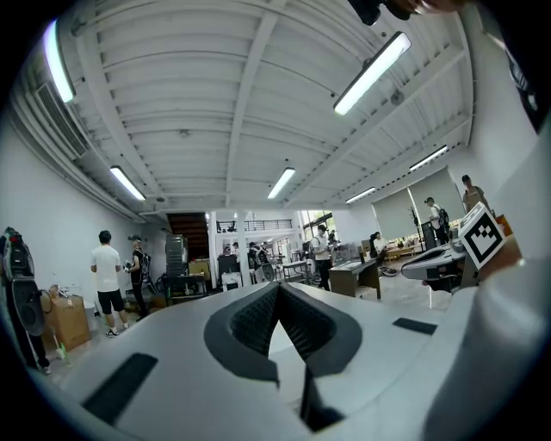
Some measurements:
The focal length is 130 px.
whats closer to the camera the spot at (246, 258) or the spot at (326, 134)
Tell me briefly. The spot at (326, 134).
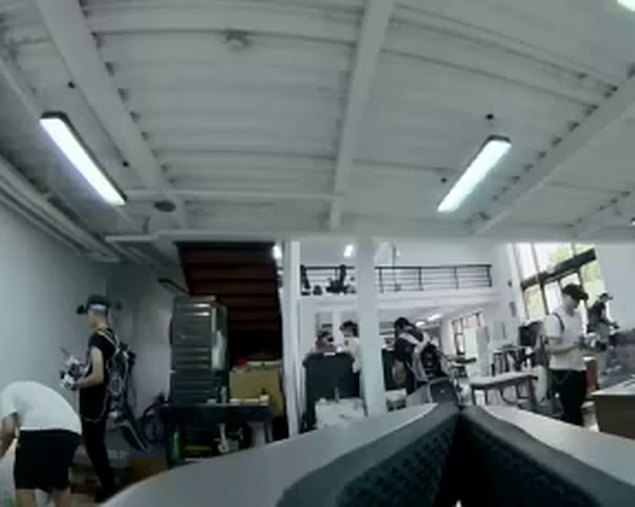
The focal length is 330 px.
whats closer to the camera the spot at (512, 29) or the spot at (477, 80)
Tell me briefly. The spot at (512, 29).
